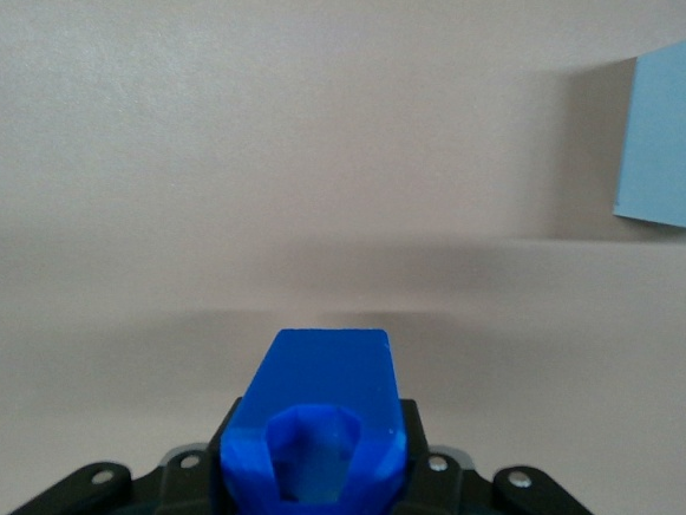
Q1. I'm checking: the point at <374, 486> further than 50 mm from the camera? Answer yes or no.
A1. yes

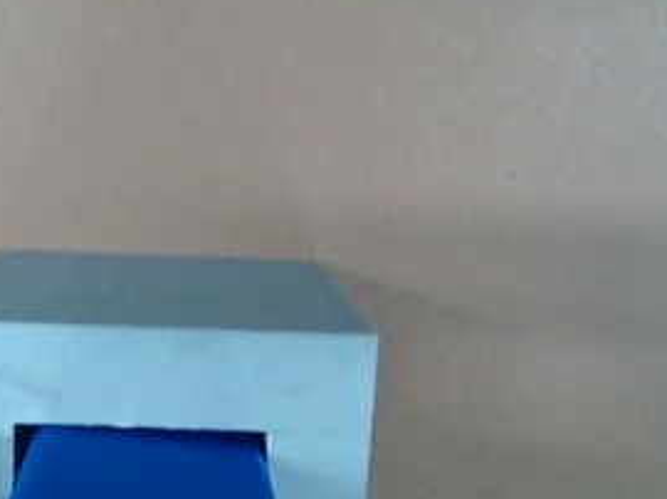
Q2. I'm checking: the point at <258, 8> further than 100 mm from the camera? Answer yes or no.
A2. yes

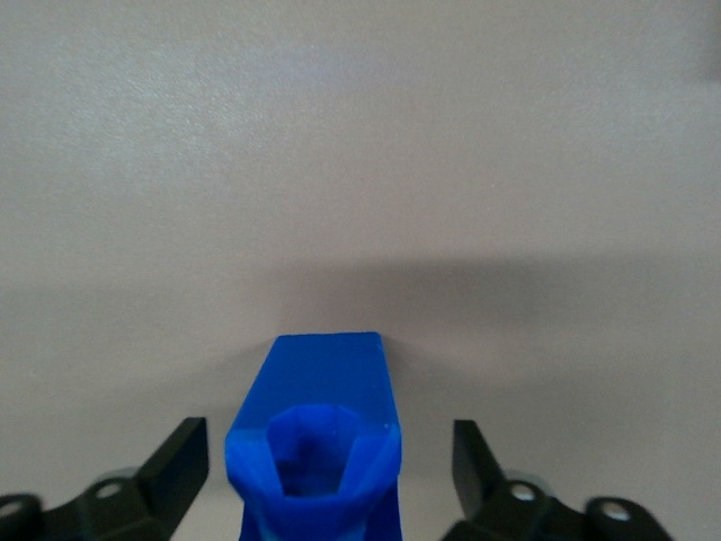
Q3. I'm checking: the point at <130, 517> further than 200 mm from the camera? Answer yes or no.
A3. no

